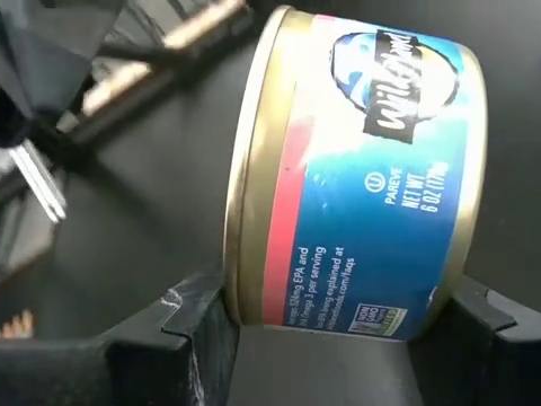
What's the distance to the spot at [331, 165] from the camera position (cm)?
=> 6.2 centimeters
Estimate depth: the spot at [289, 70]. (in cm)
=> 6.6 centimeters
What's the depth of the spot at [327, 235] in this frame (cm)?
=> 6.4 centimeters
please estimate depth for the spot at [306, 240]
(in cm)
=> 6.5 centimeters
